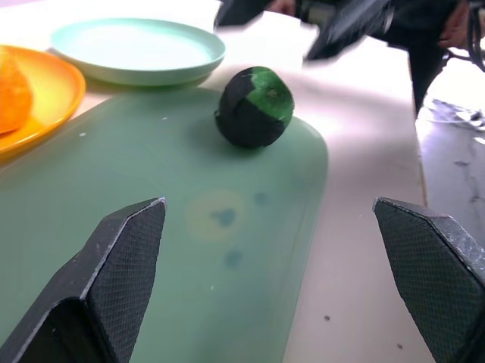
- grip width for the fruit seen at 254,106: 0.061 meters
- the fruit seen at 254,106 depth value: 0.214 meters
